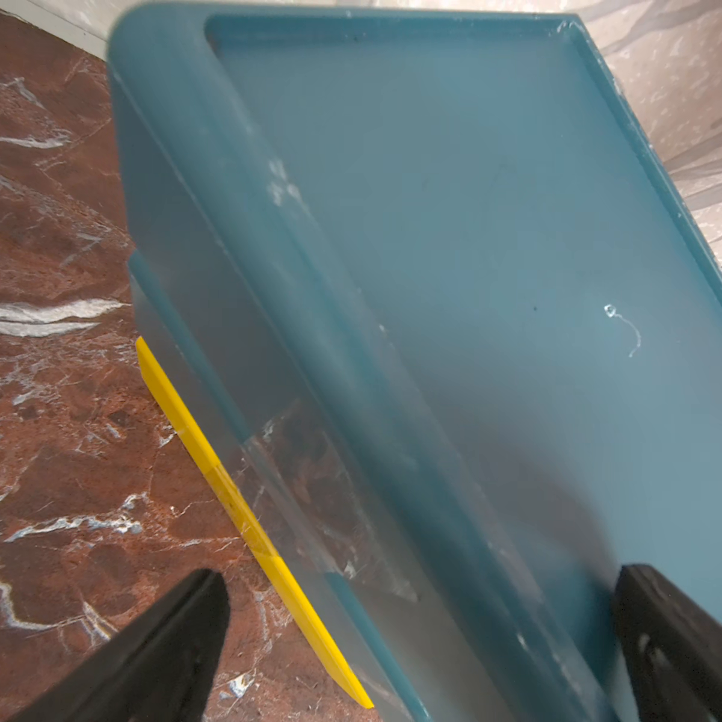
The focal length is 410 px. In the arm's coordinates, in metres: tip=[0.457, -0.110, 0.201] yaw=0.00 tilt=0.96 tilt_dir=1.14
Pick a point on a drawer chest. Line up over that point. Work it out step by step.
Drawer chest: at (499, 249)
Going straight down, the gripper lands at: (418, 587)
Offset right in the image: about 0.013 m
Offset up in the image: about 0.079 m
Image right, in the arm's axes = (cos(yaw), sin(yaw)) = (cos(0.00), sin(0.00)) = (1.000, 0.000)
Image up, in the arm's axes = (-sin(yaw), cos(yaw)) = (0.000, 1.000)
Move = offset right * image right + offset up * image up = 0.013 * (1.000, 0.000) + 0.079 * (0.000, 1.000) = (0.013, 0.079) m
Target = tip + move = (0.457, -0.110) + (0.013, 0.079) = (0.470, -0.031) m
Distance to move = sqrt(0.013^2 + 0.079^2) = 0.080 m
Lined up before the move (within 0.02 m)? 0.080 >= 0.02, so no
